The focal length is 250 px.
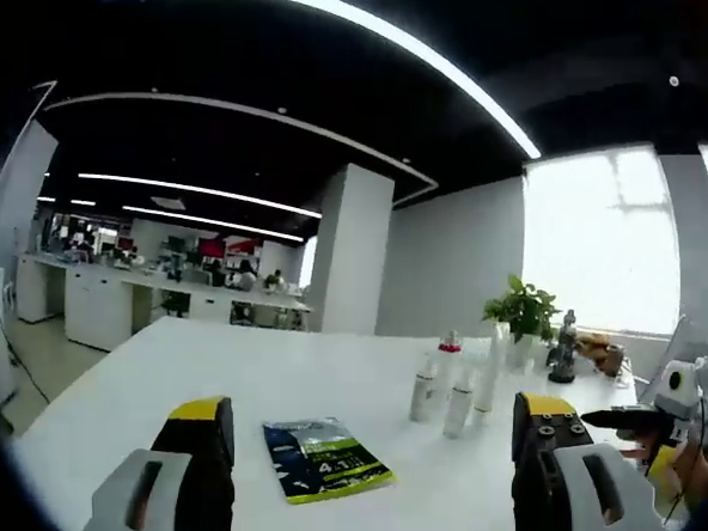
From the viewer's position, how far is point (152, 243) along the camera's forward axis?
152.05 inches

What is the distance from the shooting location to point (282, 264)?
17.540 feet

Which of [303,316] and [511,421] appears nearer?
[511,421]

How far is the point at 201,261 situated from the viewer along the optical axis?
4.128 m

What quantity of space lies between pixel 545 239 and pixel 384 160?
214.8 centimetres

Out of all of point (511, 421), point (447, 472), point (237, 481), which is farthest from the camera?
point (511, 421)

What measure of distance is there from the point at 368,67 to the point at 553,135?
6.366 feet

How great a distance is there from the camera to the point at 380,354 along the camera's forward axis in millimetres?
852

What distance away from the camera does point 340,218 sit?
2937 millimetres

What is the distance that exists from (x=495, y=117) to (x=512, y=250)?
4.466 feet

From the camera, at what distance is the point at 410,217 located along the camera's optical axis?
12.858 ft

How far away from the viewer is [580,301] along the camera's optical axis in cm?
154.1

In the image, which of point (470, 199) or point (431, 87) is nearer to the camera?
point (431, 87)

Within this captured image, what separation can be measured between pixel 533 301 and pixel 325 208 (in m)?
2.923

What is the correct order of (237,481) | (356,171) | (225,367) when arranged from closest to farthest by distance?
(237,481) → (225,367) → (356,171)

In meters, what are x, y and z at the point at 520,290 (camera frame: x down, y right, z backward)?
(0.094, 0.715, -0.917)

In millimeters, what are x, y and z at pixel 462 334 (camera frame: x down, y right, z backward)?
(769, 1224, -2611)

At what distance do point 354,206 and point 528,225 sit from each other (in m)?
2.007

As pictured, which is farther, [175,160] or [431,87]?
[175,160]

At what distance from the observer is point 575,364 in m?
0.614

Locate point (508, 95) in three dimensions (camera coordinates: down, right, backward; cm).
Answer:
(-155.8, 133.0, -155.5)

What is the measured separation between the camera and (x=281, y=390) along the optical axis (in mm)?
427

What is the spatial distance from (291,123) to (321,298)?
1985 millimetres
